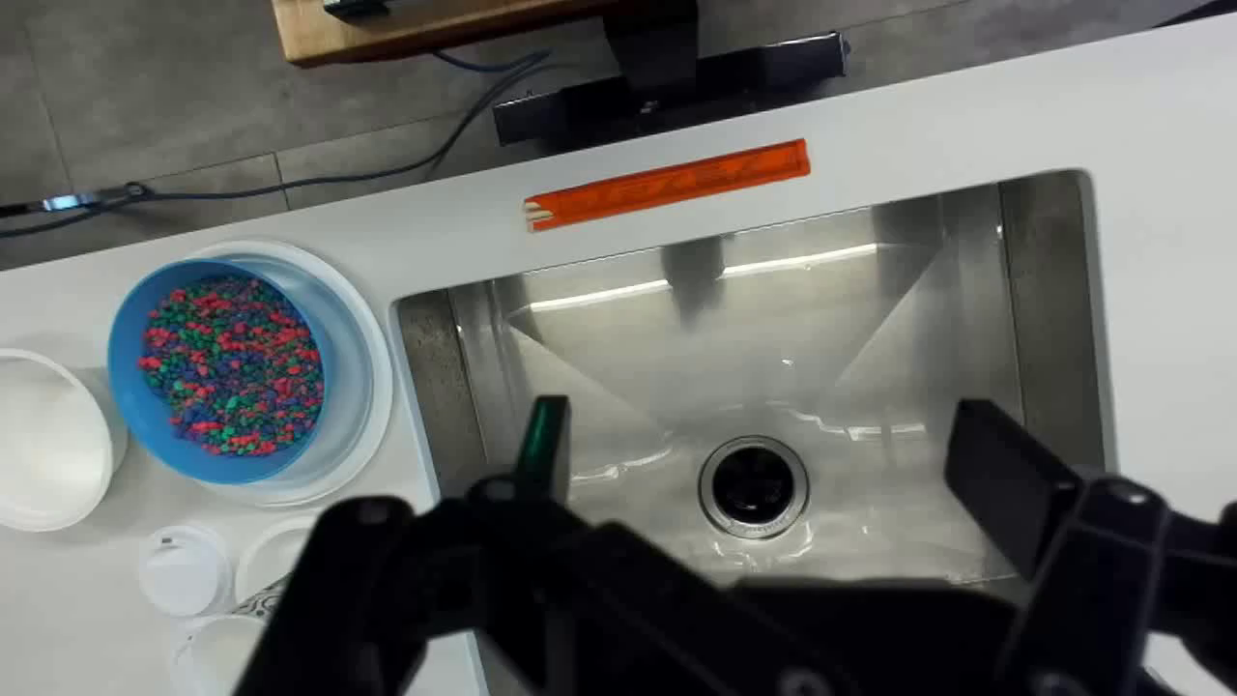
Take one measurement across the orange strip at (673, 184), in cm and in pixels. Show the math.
Actual size ≈ 22.3 cm
Edges: (526, 215), (808, 156)
Apparent size = √((808 - 526)² + (215 - 156)²) = 288 px
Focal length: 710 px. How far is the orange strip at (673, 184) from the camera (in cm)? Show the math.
Depth = focal length · actual size / apparent size = 710 · 22.3 / 288 = 55.0 cm
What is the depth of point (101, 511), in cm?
64.5
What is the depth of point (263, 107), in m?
1.520
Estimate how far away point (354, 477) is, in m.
0.618
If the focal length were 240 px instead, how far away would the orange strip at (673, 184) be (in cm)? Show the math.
Depth = focal length · actual size / apparent size = 240 · 22.3 / 288 = 18.6 cm
